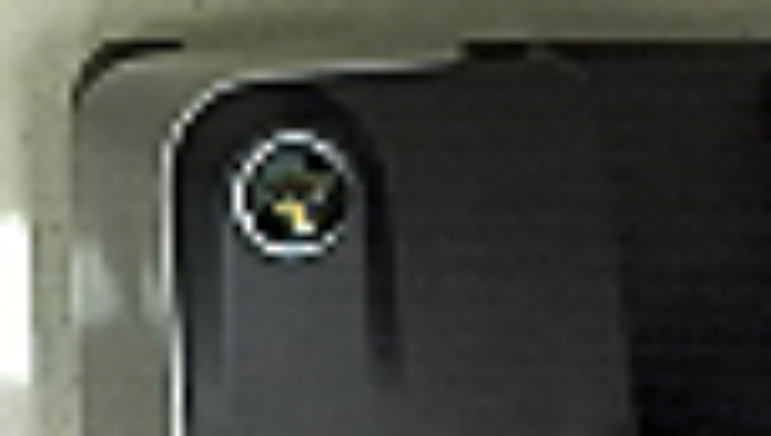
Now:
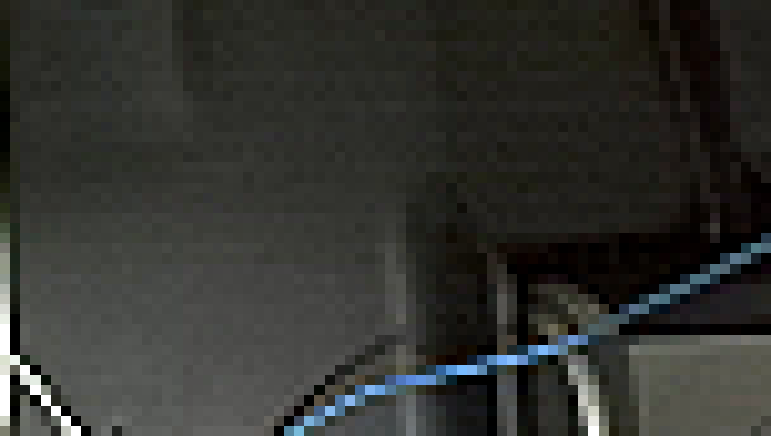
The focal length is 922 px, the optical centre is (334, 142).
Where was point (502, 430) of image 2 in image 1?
out of view
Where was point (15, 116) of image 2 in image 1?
[198, 400]
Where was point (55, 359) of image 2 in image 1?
out of view
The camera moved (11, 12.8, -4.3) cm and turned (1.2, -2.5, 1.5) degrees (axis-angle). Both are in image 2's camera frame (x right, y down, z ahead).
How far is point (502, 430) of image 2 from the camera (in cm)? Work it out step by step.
Same point in image 1: out of view, so can't triangulate
Depth ~ 42.3 cm
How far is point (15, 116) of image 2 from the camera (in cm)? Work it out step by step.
Same point in image 1: (198, 400)
Lens distortion: small
Corrected for the turn = (198, 400) rotated by (-1.2, 2.5, -1.5) degrees = (245, 422)
Shift in y = 422 - 116 = 306 px
Pixels from centre = 422 - 142 = 280 px
Depth = (focal length * move down - pixels from centre * move ahead) / shift = (922 * 12.8 - 280 * (-4.3)) / 306 = (11801.6 - (-1204)) / 306 = 13005.6 / 306 = 42.5 cm
